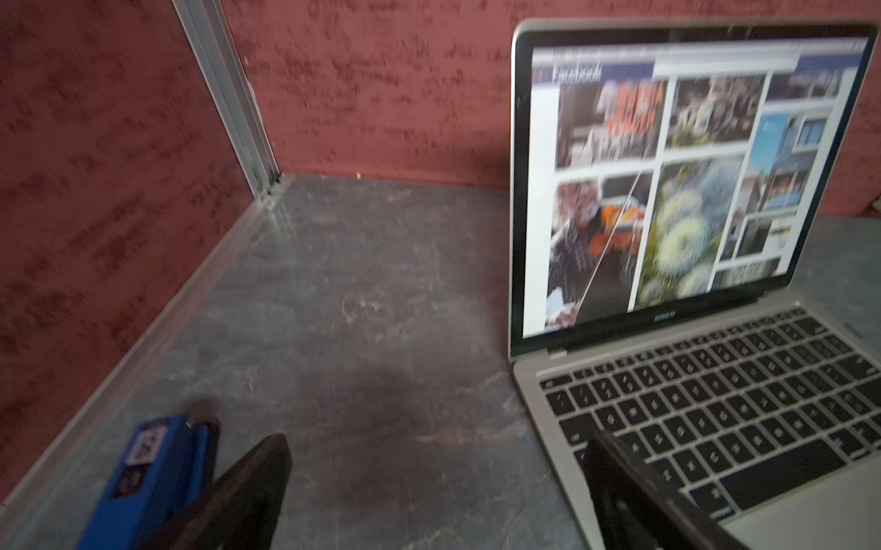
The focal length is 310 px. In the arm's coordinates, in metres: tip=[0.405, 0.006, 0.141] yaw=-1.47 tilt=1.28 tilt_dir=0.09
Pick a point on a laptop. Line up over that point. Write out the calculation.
Laptop: at (677, 129)
Going straight down, the gripper lands at: (430, 528)
Offset right in the picture ≈ 0.164 m
Offset up in the picture ≈ 0.183 m
Picture right, in the arm's axes = (cos(yaw), sin(yaw)) = (cos(-1.47), sin(-1.47)) = (0.101, -0.995)
Picture up, in the arm's axes = (-sin(yaw), cos(yaw)) = (0.995, 0.101)
Move = offset right × picture right + offset up × picture up = 0.164 × (0.101, -0.995) + 0.183 × (0.995, 0.101) = (0.199, -0.145) m
Target = tip + move = (0.405, 0.006) + (0.199, -0.145) = (0.604, -0.139) m
Distance to move = √(0.199² + (-0.145)²) = 0.246 m
Lined up to begin with (within 0.02 m)? 0.246 ≥ 0.02, so no
